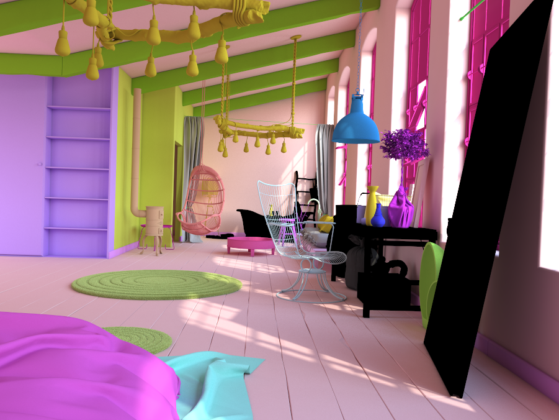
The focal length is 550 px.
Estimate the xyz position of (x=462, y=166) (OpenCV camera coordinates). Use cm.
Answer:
(167, -39, 501)

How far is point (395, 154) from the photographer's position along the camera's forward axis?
5142 millimetres

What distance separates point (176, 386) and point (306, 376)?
34.2 inches

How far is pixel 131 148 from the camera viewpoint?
32.7 ft

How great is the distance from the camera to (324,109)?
46.4 feet

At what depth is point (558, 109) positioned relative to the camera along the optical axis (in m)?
3.23

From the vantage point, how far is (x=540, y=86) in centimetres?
330

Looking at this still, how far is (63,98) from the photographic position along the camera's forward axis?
8766 mm

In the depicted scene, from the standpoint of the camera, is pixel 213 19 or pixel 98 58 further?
pixel 98 58

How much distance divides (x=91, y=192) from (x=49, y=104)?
1.51 m

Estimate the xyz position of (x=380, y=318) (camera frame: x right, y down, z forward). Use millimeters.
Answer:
(912, 977, 4956)

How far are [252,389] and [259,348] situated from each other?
806 millimetres

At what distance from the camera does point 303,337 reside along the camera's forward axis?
13.8 ft

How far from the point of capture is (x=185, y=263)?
846 cm

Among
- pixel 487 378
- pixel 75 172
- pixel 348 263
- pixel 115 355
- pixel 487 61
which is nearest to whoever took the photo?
pixel 115 355

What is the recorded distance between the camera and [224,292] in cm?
587

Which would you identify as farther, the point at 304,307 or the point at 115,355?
the point at 304,307

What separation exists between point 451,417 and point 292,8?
647 centimetres

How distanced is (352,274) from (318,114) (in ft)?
27.4

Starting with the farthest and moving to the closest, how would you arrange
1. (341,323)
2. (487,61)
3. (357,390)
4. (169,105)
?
(169,105) → (341,323) → (487,61) → (357,390)

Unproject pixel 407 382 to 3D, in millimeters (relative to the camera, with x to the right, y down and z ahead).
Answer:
(752, 1013, 3229)

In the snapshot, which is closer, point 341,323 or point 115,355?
point 115,355

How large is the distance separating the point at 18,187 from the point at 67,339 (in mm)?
6908
